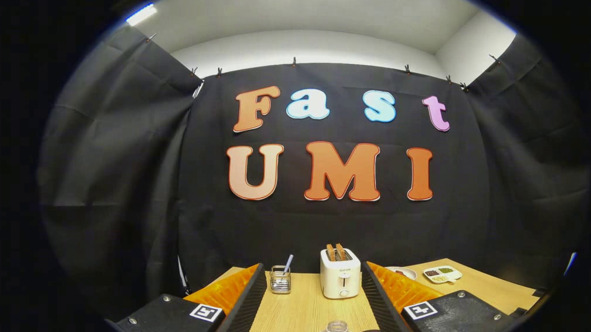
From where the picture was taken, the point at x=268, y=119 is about 98.5 cm away.
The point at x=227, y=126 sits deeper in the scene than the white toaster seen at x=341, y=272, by 52.5 cm.
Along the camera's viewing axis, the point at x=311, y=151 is 89.5 cm out.
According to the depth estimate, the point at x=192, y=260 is 78.5 cm from the camera.
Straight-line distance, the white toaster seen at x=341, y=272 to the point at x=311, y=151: 61.2 cm.
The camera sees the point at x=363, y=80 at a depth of 101.9 cm.
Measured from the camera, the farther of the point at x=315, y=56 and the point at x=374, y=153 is the point at x=315, y=56.
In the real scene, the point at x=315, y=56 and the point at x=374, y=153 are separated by 99.6 cm, point to point.
